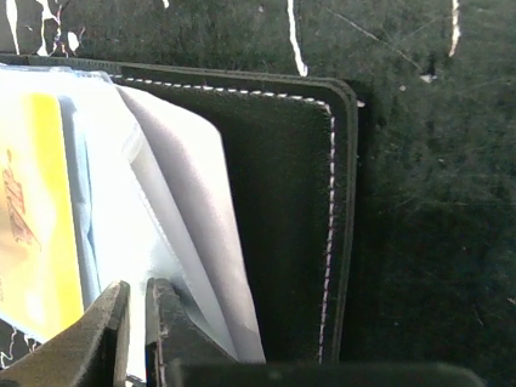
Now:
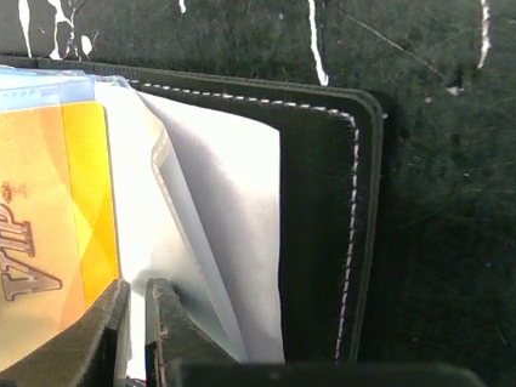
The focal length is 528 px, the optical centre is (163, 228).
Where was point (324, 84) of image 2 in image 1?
[303, 74]
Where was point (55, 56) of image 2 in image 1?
[42, 53]
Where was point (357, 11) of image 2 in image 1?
[333, 3]
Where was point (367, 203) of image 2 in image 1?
[344, 189]
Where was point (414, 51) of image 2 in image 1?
[389, 41]
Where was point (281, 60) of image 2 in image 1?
[261, 52]
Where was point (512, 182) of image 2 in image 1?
[485, 166]
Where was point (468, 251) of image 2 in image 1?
[444, 235]
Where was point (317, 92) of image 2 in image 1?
[293, 82]
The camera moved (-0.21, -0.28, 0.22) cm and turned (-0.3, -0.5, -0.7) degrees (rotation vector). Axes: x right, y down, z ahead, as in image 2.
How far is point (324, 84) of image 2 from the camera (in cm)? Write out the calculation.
Same point in image 1: (303, 74)
Lens distortion: small
Corrected for the turn = (303, 74) rotated by (0.3, 0.5, 0.7) degrees = (310, 72)
Parallax in x = 310 - 324 = -14 px
Pixels from centre = 310 - 163 = 147 px
Depth = (focal length * move right - pixels from centre * move ahead) / parallax = (528 * (-0.21) - 147 * 0.22) / (-14) = (-110.88 - 32.34) / (-14) = -143.22 / (-14) = 10.2 cm
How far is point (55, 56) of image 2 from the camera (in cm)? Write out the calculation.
Same point in image 1: (42, 53)
Lens distortion: small
Corrected for the turn = (42, 53) rotated by (0.3, 0.5, 0.7) degrees = (49, 49)
Parallax in y = 49 - 56 = -7 px, too small to triangulate
Depth by eye: about 15.2 cm
